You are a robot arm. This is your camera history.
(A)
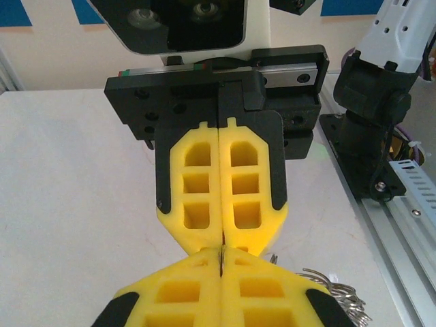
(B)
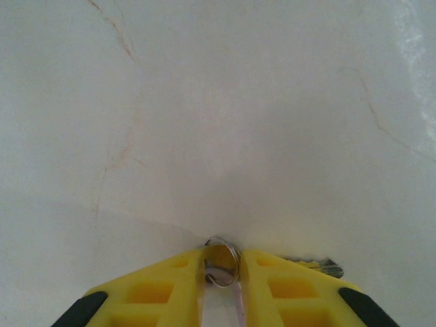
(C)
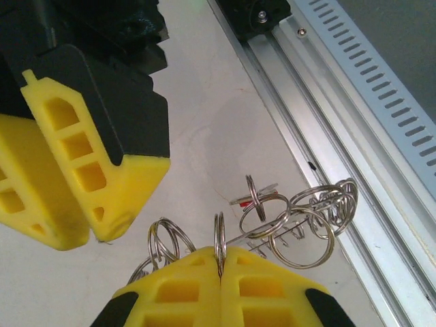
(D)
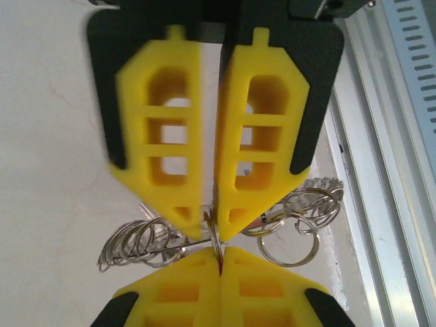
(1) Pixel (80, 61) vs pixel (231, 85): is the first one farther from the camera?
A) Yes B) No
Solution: A)
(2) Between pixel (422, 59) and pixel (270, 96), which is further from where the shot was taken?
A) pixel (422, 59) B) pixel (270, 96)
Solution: A)
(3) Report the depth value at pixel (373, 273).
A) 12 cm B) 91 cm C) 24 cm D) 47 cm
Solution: C)
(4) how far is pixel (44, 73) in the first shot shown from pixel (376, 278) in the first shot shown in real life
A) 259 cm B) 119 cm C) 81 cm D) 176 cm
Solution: C)
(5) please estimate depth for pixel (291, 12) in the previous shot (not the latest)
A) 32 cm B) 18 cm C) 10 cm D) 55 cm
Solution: A)
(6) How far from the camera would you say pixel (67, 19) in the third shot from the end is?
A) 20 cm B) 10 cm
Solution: B)
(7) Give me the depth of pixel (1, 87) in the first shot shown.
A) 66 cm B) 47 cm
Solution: A)
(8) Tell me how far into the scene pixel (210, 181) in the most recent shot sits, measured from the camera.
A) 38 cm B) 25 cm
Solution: B)
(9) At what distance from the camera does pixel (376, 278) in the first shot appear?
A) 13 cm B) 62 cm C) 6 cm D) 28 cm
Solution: D)
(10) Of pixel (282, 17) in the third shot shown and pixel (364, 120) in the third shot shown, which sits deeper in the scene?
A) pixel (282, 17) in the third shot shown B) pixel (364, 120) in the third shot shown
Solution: A)
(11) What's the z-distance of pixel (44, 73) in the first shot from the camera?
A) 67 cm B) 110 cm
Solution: A)
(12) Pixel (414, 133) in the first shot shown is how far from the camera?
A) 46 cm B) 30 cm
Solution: A)
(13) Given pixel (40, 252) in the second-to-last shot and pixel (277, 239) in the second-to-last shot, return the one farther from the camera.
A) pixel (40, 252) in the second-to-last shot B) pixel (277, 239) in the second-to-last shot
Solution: A)
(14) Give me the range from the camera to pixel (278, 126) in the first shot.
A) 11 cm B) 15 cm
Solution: A)
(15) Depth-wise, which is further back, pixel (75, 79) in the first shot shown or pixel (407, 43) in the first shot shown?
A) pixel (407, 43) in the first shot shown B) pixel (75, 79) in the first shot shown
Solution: B)
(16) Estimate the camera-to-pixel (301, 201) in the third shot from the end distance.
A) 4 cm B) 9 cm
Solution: B)
